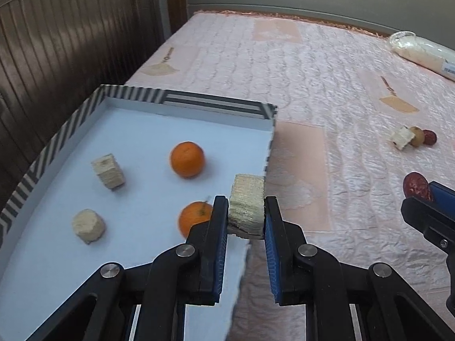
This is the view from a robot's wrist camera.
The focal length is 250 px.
the orange at <187, 156> grasp width - 3.0 cm
range to the brown round fruit at <430, 136> - 25.8 cm
